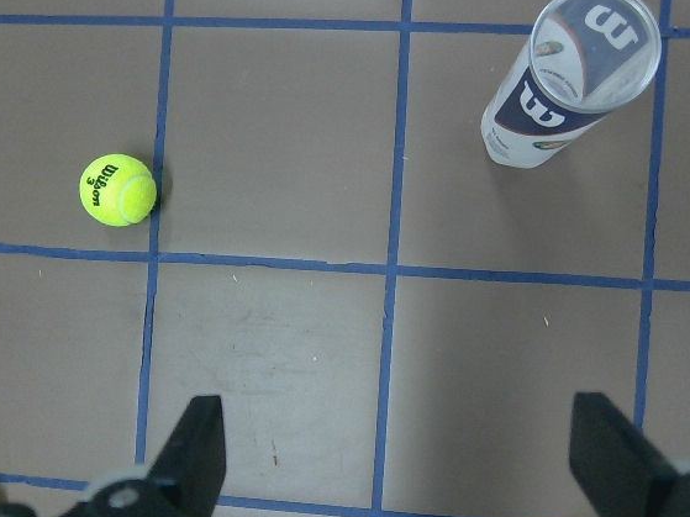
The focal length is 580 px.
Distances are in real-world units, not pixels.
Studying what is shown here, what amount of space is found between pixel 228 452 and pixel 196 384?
0.074m

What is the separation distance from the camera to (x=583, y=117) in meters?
0.362

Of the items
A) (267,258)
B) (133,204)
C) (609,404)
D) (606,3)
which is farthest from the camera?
(267,258)

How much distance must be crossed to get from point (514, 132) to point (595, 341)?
0.226 metres

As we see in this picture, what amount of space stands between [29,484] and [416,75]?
567 mm

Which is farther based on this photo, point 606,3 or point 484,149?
point 484,149

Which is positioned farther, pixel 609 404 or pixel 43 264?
pixel 43 264

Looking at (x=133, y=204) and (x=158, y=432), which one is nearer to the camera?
(x=133, y=204)

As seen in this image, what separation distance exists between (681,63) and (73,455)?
0.707m

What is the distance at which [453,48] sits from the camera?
55.9 cm

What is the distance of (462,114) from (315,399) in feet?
1.020

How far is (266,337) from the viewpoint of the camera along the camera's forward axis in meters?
0.569

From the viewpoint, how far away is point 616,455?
116 mm

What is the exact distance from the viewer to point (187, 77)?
0.585 meters

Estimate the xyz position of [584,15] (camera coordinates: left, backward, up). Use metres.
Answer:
(-0.154, -0.369, 0.156)

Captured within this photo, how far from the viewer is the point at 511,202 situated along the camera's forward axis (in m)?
0.549

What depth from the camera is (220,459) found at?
14.1cm

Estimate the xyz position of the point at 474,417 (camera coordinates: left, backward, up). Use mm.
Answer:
(-124, -547, -152)

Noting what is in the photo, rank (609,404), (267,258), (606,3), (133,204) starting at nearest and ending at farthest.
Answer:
1. (609,404)
2. (606,3)
3. (133,204)
4. (267,258)

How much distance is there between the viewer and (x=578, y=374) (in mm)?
539

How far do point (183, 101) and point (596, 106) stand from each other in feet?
1.307

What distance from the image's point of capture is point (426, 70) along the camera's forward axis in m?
0.561

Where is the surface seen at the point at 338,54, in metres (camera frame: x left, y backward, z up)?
(0.006, -0.570, 0.200)
